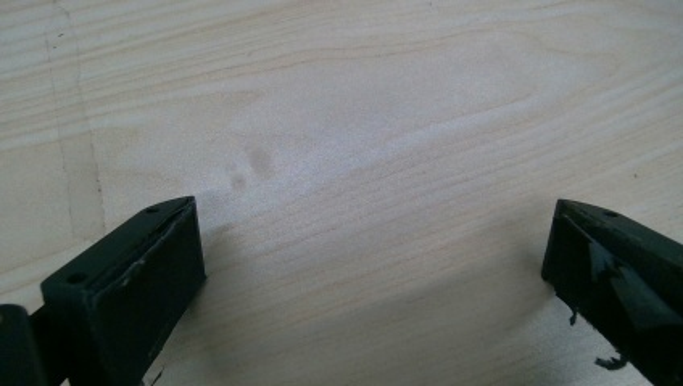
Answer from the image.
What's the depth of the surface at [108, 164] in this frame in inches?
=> 4.3in.
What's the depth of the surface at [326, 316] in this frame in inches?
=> 3.8in.
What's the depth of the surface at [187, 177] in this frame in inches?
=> 4.2in.
